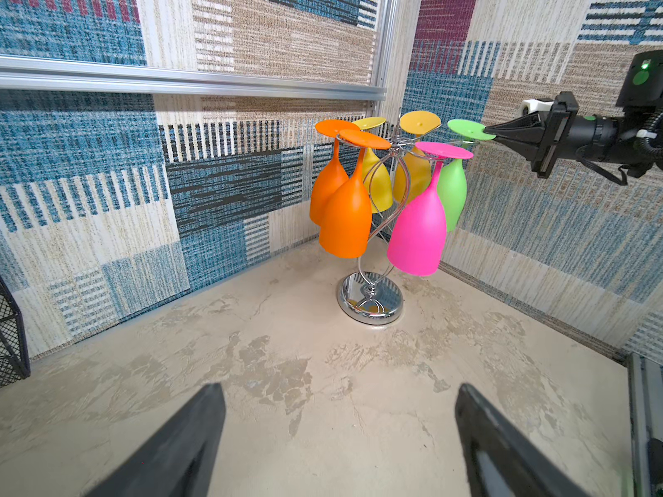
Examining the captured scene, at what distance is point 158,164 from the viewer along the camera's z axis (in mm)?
487

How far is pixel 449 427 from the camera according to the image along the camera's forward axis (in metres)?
0.416

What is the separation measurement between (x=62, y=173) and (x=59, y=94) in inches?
3.91

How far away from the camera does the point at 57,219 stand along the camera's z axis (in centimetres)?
42.2

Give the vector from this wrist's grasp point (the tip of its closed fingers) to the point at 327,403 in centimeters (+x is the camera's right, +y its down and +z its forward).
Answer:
(-0.9, 17.2, 33.3)

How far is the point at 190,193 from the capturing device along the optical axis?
0.547 meters

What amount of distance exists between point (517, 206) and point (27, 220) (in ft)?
2.932

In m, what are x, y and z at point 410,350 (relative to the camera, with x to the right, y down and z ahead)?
(0.150, 0.180, 0.528)

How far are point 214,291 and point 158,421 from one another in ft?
0.842

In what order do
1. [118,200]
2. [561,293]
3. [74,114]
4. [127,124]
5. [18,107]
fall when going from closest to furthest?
1. [18,107]
2. [74,114]
3. [127,124]
4. [118,200]
5. [561,293]

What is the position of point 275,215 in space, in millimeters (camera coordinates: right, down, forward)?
(-144, -79, 722)

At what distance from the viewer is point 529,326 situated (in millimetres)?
609

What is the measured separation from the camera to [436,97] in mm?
685

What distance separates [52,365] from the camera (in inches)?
17.44

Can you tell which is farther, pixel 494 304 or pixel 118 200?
pixel 494 304

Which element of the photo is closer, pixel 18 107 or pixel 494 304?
pixel 18 107

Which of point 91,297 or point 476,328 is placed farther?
point 476,328

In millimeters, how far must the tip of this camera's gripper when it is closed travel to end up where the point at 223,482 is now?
351

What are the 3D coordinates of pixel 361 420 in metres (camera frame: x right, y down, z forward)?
(0.045, 0.236, 0.414)

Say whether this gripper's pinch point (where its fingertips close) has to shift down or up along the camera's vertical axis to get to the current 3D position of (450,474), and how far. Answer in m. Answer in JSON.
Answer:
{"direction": "down", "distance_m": 0.229}

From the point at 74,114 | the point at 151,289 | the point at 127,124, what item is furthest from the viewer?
the point at 151,289

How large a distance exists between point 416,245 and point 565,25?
488 millimetres

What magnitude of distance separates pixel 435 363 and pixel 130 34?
0.677 m

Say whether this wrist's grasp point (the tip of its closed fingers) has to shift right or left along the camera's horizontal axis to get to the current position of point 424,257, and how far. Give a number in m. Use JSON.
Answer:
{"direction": "right", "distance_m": 0.136}

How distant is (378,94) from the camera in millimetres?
728

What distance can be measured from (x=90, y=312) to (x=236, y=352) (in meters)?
0.263

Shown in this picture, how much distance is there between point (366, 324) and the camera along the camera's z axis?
570mm
